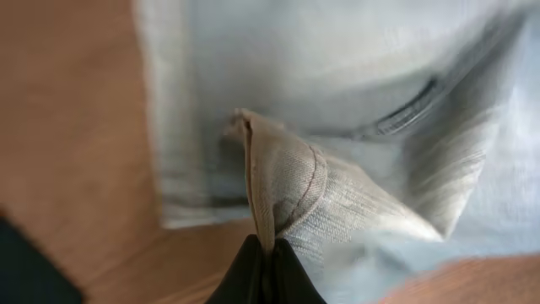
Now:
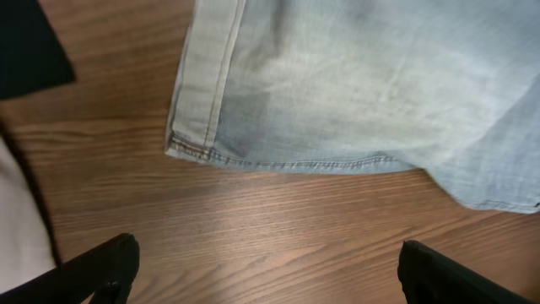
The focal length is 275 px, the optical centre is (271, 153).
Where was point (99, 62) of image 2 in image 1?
[101, 279]
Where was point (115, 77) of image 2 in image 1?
[115, 286]
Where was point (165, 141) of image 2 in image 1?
out of view
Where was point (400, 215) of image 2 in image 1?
out of view
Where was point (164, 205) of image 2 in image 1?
out of view
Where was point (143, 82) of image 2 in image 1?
[139, 282]
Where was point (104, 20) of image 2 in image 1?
[94, 248]
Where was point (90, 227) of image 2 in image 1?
out of view
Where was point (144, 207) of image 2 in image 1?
out of view
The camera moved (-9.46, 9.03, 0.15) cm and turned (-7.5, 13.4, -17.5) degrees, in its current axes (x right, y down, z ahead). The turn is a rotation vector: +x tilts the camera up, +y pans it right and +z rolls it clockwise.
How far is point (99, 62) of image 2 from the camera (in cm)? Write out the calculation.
In image 1: (101, 279)
Lens distortion: small
Corrected for the turn = (101, 279) rotated by (7.5, -13.4, 17.5) degrees = (-27, 184)
Parallax in x = -27 − 99 = -126 px
Pixels from centre = -27 − 271 = -298 px
Depth = (focal length × move right − pixels from centre × move ahead) / parallax = (275 × (-9.46) − (-298) × 0.15) / (-126) = (-2601.5 − (-44.7)) / (-126) = -2556.8 / (-126) = 20.3 cm
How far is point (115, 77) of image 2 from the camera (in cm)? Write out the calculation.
In image 1: (115, 286)
Lens distortion: small
Corrected for the turn = (115, 286) rotated by (7.5, -13.4, 17.5) degrees = (-9, 196)
Parallax in x = -9 − 115 = -124 px
Pixels from centre = -9 − 271 = -280 px
Depth = (focal length × move right − pixels from centre × move ahead) / parallax = (275 × (-9.46) − (-280) × 0.15) / (-124) = (-2601.5 − (-42)) / (-124) = -2559.5 / (-124) = 20.6 cm
